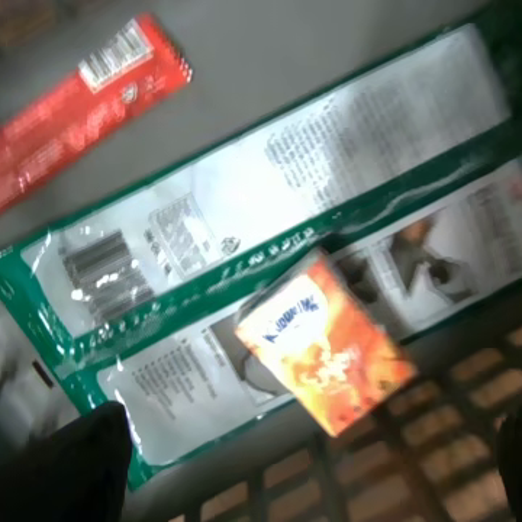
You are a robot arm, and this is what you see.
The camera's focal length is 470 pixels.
the red packet seen at (135, 71) left/right from fingers	80 mm left.
Up/down to aim the gripper at the red packet seen at (135, 71) (camera frame)	Up.
range to the red packet seen at (135, 71)	213 mm.
